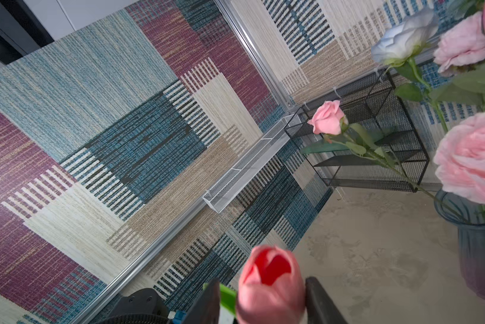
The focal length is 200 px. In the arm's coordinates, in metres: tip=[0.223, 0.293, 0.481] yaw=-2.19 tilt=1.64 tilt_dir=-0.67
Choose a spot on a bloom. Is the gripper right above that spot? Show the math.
Bloom: pixel (271, 296)
Going straight down, the gripper lands at: (264, 292)
Gap right in the image ≈ 0.006 m
Gap up in the image ≈ -0.008 m
Image right, in the arm's axes = (cos(yaw), sin(yaw)) = (cos(-2.19), sin(-2.19)) = (-0.580, -0.814)
Image up, in the arm's axes = (-sin(yaw), cos(yaw)) = (0.814, -0.580)
Move = gap right * image right + gap up * image up = 0.006 * (-0.580, -0.814) + (-0.008) * (0.814, -0.580) = (-0.010, 0.000) m
Goal = tip + move = (0.223, 0.293) + (-0.010, 0.000) = (0.213, 0.293) m
Distance to move = sqrt((-0.010)^2 + 0.000^2) = 0.010 m
Lined up (within 0.02 m)? 0.010 < 0.02, so yes
